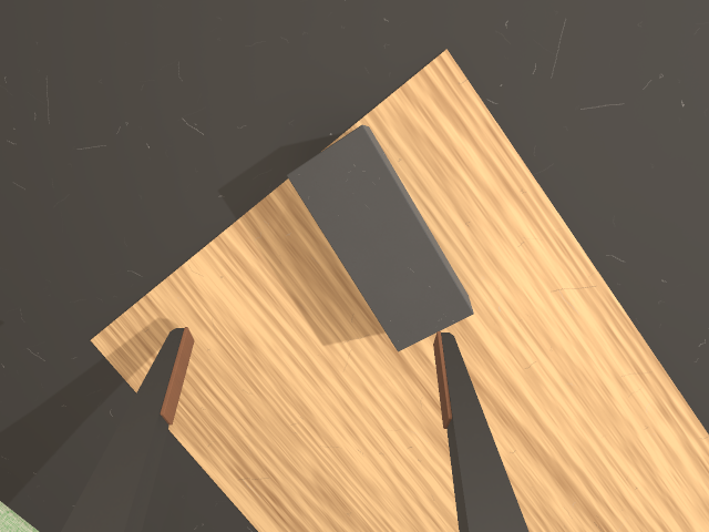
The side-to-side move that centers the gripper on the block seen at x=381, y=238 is 2.3 centimetres to the right.
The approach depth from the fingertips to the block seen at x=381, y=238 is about 6.0 centimetres.
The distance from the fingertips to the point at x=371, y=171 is 7.9 centimetres.
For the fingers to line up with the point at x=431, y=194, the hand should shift 4.7 centimetres to the right.
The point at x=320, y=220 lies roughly 7.0 centimetres from the fingertips.
